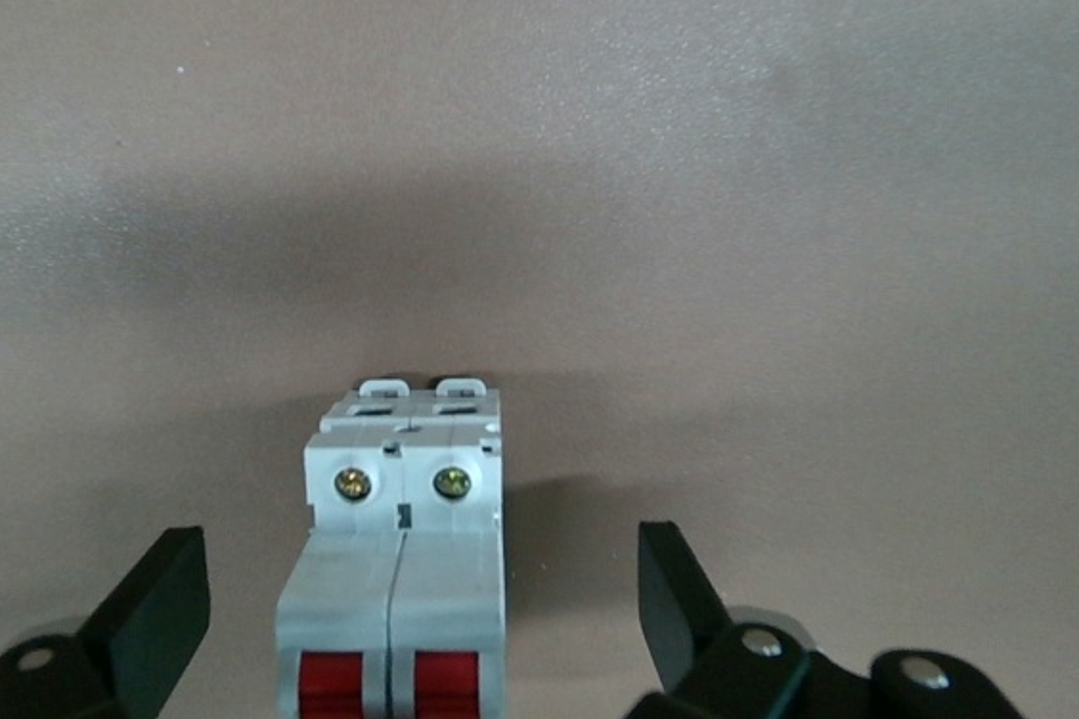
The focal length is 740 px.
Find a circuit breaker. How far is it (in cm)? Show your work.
Location: (404, 572)
Endpoints: (303, 550), (504, 550)
Apparent size = 504 − 303 = 201 px
Actual size ≈ 3.5 cm
Distance = focal length × actual size ÷ apparent size = 740 × 3.5 ÷ 201 = 12.9 cm
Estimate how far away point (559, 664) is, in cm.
18.4
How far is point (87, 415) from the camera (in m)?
0.178
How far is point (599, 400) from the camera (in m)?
0.174
